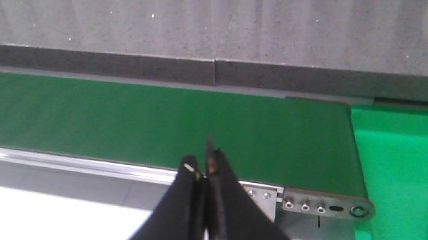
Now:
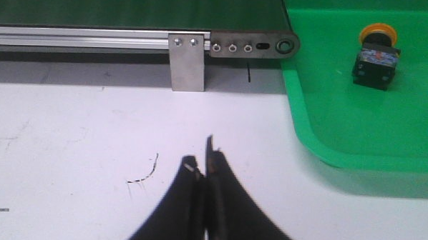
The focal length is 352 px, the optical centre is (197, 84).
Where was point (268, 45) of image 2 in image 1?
[341, 208]
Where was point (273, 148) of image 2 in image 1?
out of view
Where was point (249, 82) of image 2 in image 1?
[318, 227]
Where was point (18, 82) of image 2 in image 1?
[103, 200]
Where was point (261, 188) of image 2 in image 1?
out of view
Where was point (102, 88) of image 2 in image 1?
hidden
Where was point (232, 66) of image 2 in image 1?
hidden
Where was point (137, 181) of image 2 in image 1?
out of view
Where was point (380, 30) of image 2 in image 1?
out of view
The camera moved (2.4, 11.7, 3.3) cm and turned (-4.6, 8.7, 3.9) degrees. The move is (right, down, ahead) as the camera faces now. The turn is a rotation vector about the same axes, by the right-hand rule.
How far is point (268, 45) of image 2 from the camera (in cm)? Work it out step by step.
Same point in image 1: (341, 208)
Lens distortion: small
Without the rotation = (341, 208) rotated by (4.6, -8.7, -3.9) degrees = (286, 164)
Shift in y = 164 - 45 = 119 px
Pixels from centre = 164 - 84 = 80 px
Depth = (focal length * move down - pixels from centre * move ahead) / shift = (352 * 11.7 - 80 * 3.3) / 119 = (4118.4 - 264) / 119 = 3854.4 / 119 = 32.4 cm
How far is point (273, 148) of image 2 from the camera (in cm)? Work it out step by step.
Same point in image 1: out of view, so can't triangulate
Depth ~ 30.4 cm
